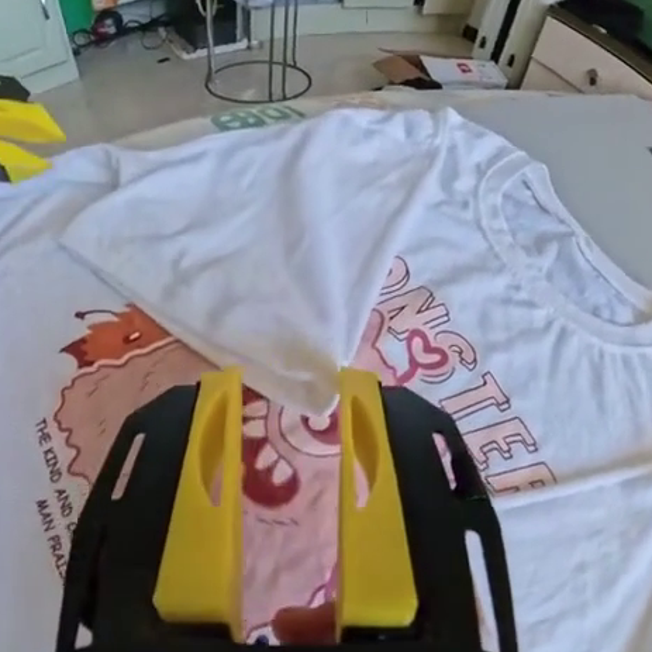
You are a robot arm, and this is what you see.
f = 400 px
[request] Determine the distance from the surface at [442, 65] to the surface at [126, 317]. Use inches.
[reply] About 66.5 in, straight-line.
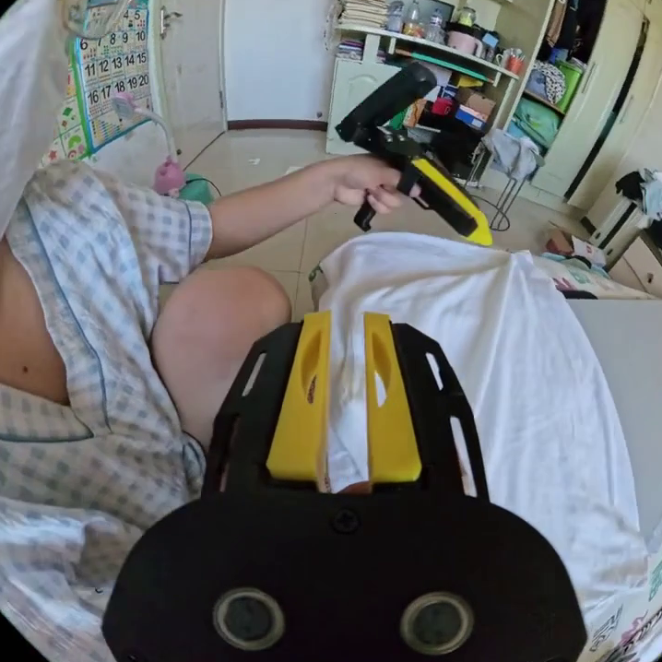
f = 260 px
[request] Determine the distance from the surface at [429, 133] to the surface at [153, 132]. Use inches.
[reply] About 91.0 in, straight-line.
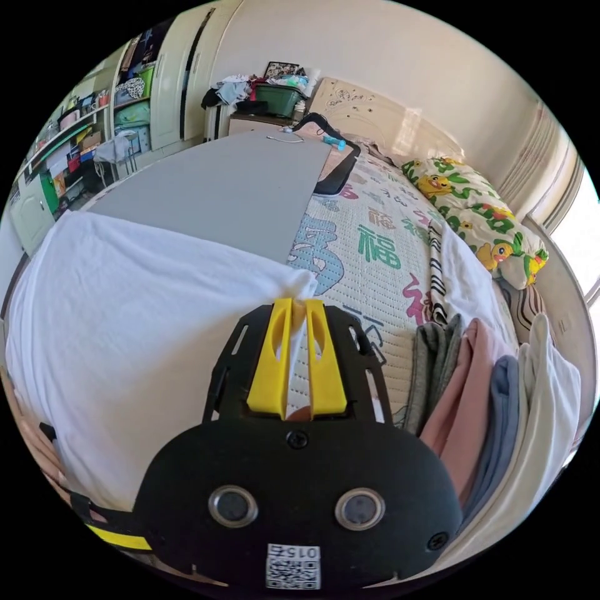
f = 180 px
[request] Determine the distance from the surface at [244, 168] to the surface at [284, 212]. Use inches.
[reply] About 9.4 in, straight-line.
